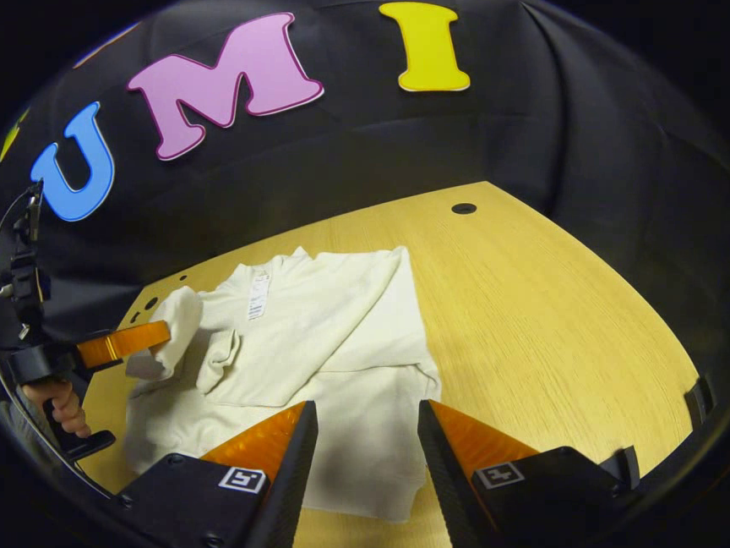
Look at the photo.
Checking: how far is the spot at pixel [252, 419] from the sleeve at [175, 332], in cm? A rough figure will do. Reply in plain English.
Roughly 15 cm.
What is the depth value of the bench at [542, 315], in cm? A rough figure will do. Reply in plain English.
Somewhere near 28 cm.
Of the sleeve at [175, 332] and the spot at pixel [356, 363], is the latter farther from the camera?
Yep
